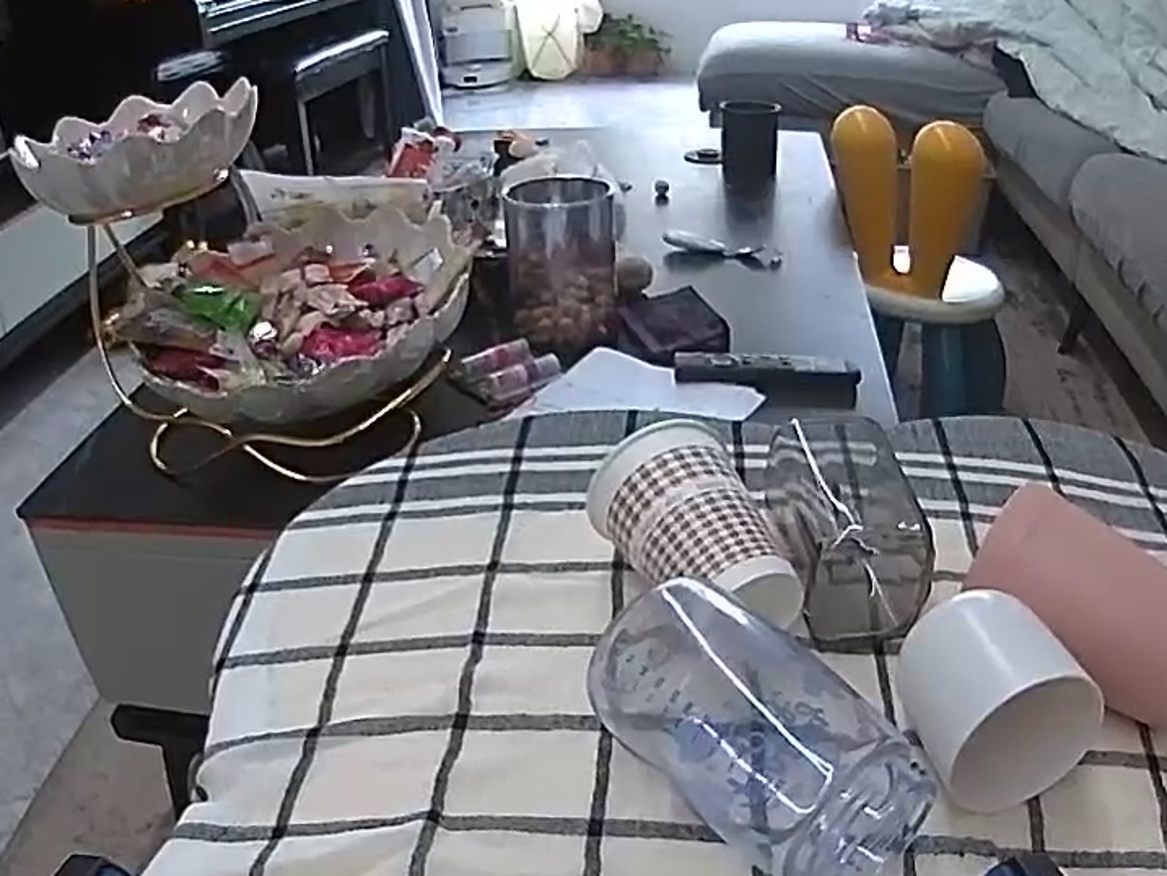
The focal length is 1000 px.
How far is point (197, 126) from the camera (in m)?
0.60
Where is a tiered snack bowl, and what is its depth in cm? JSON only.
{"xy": [293, 323], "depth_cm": 73.7}
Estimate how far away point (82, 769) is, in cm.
104.7
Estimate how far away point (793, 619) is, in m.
0.42
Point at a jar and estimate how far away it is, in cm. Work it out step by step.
Pixel: (562, 258)
Endpoints: (510, 272), (617, 264)
Apparent size = √((617 - 510)² + (272 - 264)²) = 107 px
True size ≈ 9.5 cm
Distance = focal length · true size / apparent size = 1000 · 9.5 / 107 = 88.8 cm
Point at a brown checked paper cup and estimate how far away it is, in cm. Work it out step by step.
Pixel: (692, 518)
Endpoints: (640, 580), (760, 505)
Apparent size = √((760 - 640)² + (580 - 505)²) = 142 px
True size ≈ 6.1 cm
Distance = focal length · true size / apparent size = 1000 · 6.1 / 142 = 43.0 cm
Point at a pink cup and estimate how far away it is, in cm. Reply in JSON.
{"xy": [1099, 583], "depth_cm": 36.4}
